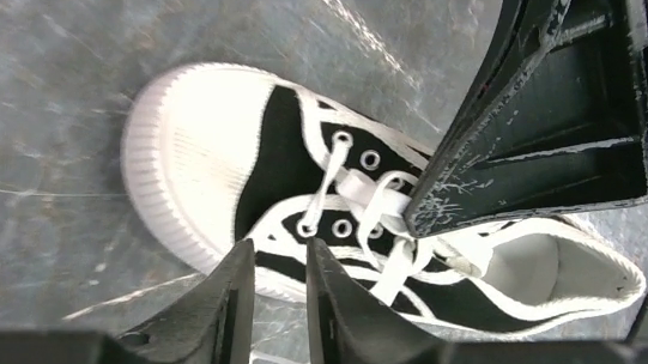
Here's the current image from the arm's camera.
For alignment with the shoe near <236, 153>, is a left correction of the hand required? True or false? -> True
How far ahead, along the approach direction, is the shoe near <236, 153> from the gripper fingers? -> 5.4 cm
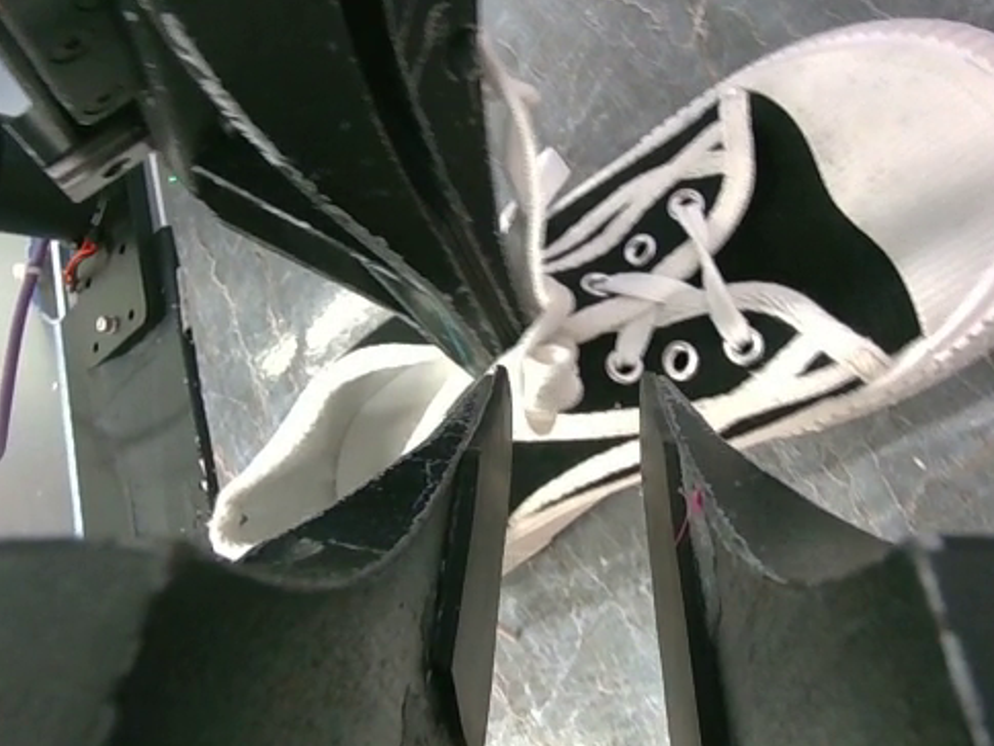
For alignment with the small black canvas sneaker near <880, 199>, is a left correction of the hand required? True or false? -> False
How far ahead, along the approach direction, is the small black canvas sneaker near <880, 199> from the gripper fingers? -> 4.5 cm
